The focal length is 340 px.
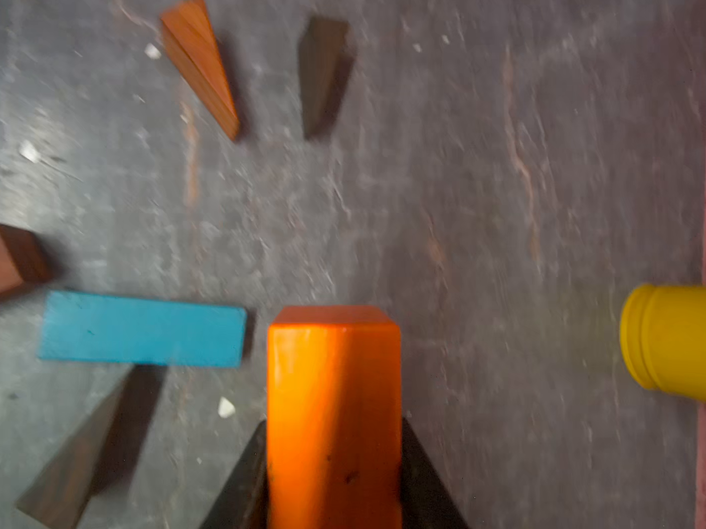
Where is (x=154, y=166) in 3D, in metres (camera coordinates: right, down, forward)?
(-0.110, -0.050, 0.176)

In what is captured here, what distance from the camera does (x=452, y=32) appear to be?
0.268 meters

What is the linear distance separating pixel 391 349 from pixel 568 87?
354 millimetres

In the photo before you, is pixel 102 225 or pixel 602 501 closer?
pixel 102 225

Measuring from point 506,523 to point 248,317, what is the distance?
245 mm

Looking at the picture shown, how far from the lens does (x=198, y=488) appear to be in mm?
182

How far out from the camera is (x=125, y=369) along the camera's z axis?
0.551ft

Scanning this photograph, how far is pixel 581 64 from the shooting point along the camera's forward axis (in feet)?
1.094

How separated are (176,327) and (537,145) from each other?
31.1 centimetres

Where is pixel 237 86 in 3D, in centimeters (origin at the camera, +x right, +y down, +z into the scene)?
(-7.1, -10.1, 19.6)

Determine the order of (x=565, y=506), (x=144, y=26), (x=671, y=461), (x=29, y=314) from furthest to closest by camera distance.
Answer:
1. (x=671, y=461)
2. (x=565, y=506)
3. (x=144, y=26)
4. (x=29, y=314)

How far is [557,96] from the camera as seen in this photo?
31.6cm

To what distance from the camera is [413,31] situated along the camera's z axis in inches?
9.94

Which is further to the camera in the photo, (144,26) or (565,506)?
(565,506)

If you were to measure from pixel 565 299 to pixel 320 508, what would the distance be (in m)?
0.302

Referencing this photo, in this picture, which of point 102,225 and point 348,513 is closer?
point 348,513

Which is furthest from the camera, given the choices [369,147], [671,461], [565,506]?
[671,461]

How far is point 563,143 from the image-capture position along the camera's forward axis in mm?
317

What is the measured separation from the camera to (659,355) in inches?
12.24

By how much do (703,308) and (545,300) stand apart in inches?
4.66

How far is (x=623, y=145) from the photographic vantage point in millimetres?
354

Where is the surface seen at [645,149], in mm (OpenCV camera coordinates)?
(298, -111, 370)

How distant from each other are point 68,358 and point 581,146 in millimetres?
411
